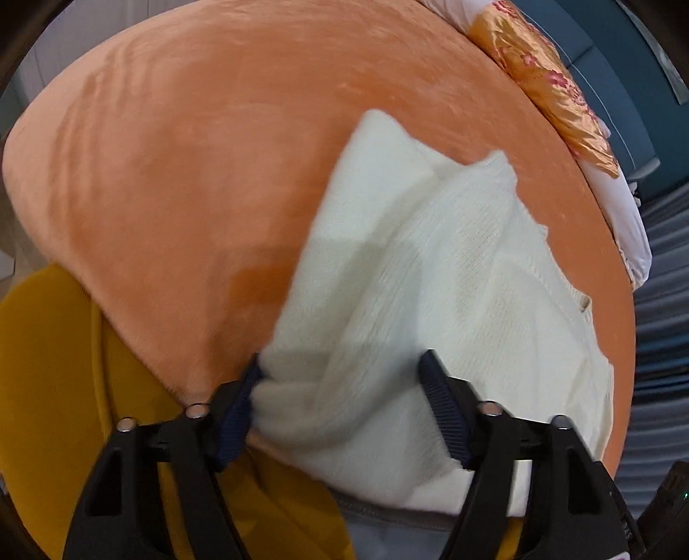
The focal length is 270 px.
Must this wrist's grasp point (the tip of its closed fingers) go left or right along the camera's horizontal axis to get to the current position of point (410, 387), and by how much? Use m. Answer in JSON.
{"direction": "right", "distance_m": 0.028}

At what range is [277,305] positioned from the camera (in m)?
0.127

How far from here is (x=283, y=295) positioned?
5.11 inches

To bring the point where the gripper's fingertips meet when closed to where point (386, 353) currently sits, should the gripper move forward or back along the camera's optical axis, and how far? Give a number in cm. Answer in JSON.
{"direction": "back", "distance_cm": 3.2}

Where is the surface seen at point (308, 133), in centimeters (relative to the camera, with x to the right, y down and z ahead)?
(-2.7, -10.7, 15.8)

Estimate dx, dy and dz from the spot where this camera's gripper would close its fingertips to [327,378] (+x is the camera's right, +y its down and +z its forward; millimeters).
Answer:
(-7, -3, -37)

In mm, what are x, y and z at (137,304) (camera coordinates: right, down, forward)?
(-101, 7, 99)

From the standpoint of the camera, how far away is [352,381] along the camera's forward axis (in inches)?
3.60

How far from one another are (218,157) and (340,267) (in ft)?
0.335

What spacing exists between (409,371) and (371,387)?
0.080 feet

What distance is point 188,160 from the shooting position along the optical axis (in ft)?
0.402

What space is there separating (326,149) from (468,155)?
16.7cm

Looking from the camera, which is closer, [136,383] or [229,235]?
[136,383]

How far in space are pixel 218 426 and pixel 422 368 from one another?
83 mm

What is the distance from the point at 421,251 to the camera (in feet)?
0.377

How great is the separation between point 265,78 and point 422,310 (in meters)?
0.209

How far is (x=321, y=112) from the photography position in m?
0.167

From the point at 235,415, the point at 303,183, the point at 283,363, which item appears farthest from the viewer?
the point at 303,183

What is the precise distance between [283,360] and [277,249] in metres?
0.061

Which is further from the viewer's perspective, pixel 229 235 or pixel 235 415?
pixel 229 235

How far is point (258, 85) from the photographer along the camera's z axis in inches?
5.98

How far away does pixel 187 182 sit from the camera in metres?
0.120

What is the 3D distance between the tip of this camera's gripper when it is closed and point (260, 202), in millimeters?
95

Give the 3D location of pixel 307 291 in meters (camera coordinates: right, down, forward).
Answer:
(-0.016, 0.001, 0.106)

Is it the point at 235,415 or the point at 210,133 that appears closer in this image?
the point at 235,415

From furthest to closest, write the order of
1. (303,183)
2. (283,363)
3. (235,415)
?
(303,183)
(283,363)
(235,415)

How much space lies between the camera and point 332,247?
11.5 cm
